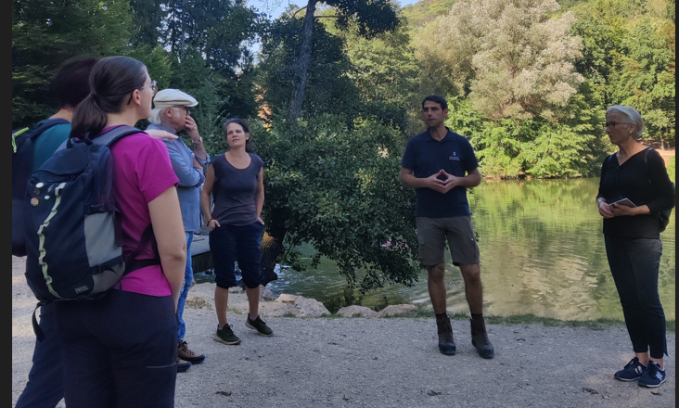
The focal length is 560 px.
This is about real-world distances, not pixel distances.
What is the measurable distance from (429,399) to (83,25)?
70.6ft

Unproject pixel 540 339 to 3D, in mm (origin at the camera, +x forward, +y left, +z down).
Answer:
(5219, -1878, 1271)

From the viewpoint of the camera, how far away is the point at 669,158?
1405 inches

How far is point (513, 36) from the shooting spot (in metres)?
35.9

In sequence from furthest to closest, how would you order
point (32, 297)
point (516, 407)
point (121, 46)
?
point (121, 46) → point (32, 297) → point (516, 407)

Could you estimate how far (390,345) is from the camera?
5.02 m

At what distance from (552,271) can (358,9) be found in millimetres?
9239

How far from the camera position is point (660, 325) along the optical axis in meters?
3.88

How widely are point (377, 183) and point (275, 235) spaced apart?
2.26m

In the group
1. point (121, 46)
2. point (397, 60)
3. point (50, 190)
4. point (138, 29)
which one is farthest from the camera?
point (397, 60)

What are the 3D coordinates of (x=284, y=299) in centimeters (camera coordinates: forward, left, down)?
(809, 80, 139)

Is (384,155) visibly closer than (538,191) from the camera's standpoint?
Yes

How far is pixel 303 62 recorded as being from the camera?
1556cm

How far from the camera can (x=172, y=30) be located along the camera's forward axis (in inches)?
1607

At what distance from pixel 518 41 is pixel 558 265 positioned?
25.7 metres

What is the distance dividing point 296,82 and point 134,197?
13.9 metres

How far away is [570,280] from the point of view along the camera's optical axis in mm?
12328

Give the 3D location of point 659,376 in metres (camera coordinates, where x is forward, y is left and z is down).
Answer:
(3.89, -2.23, 1.20)

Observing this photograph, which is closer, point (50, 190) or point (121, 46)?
point (50, 190)

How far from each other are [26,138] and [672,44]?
46.7m

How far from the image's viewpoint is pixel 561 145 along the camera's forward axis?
37562mm

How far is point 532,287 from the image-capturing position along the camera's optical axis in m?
11.6

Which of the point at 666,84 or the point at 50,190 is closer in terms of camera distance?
the point at 50,190
